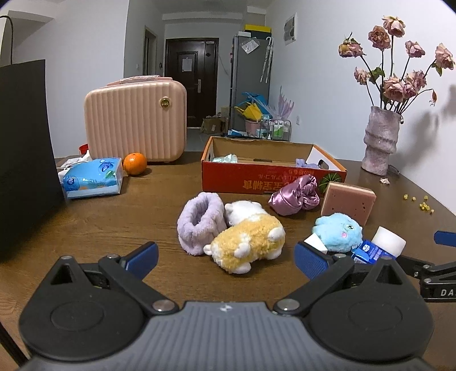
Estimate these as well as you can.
the red cardboard box @ (265, 166) or the yellow-and-white plush @ (257, 237) farther away	red cardboard box
width across the purple satin scrunchie @ (298, 195) (inches)	2.0
distance from the pink case @ (140, 114) to the blue plush @ (338, 231) (inches)	21.2
the blue plush @ (338, 231) camera distance (inches)	11.7
nearer the camera, the pink case @ (140, 114) or the purple satin scrunchie @ (298, 195)	purple satin scrunchie
